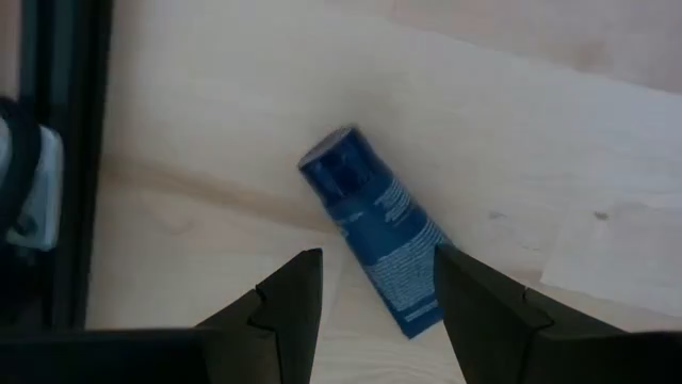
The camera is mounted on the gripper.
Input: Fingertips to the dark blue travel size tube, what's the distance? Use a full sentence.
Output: The gap from the gripper tips to the dark blue travel size tube is around 27 mm.
